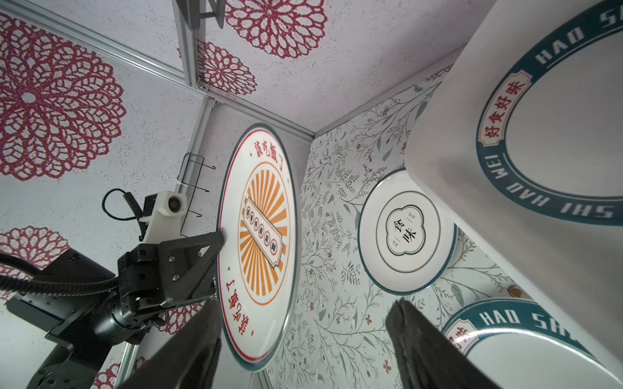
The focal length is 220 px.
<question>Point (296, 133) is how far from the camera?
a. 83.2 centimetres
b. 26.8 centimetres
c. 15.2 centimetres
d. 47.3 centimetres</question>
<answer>a.</answer>
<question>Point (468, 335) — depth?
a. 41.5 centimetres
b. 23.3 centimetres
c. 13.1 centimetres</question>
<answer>b.</answer>
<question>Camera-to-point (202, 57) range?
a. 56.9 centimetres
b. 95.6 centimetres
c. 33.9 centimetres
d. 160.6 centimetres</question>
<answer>a.</answer>
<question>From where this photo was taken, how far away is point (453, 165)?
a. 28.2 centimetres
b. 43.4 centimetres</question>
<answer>a.</answer>
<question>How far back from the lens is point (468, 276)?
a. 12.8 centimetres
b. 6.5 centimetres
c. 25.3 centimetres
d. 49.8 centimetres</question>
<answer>c.</answer>
